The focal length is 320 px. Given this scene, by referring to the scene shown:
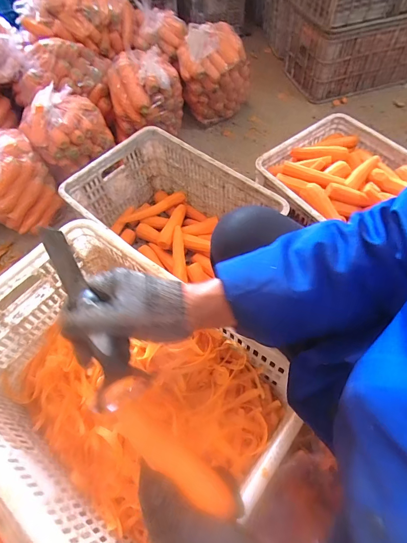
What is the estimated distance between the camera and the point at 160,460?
30.7cm

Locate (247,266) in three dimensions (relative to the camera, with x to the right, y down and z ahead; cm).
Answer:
(4.8, -0.6, 34.7)

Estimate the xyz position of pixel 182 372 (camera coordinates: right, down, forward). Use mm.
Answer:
(-38, 187, 583)

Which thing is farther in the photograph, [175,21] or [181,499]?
[175,21]

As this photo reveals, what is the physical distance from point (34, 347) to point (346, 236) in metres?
0.778

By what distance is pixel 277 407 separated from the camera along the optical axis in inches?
24.31

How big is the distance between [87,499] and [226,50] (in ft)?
4.597

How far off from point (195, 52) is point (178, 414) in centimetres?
124.5

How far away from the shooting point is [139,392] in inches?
23.22

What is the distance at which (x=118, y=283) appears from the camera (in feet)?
1.030

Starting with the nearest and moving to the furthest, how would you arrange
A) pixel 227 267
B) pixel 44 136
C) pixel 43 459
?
1. pixel 227 267
2. pixel 43 459
3. pixel 44 136

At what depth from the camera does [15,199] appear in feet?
3.335

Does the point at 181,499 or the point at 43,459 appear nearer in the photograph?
the point at 181,499

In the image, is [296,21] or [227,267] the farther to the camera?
[296,21]

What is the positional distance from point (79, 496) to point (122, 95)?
47.28 inches

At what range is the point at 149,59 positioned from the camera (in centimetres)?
109.2

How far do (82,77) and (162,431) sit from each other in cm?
123.9

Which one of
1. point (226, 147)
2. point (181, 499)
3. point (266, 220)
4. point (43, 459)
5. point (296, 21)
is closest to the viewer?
point (181, 499)

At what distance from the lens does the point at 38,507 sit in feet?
1.524

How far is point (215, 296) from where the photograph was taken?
32.7 centimetres

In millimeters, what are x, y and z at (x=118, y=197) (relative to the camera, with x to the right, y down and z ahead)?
(-278, -241, 1034)

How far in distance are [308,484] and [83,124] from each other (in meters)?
1.161

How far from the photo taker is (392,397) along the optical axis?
235 mm
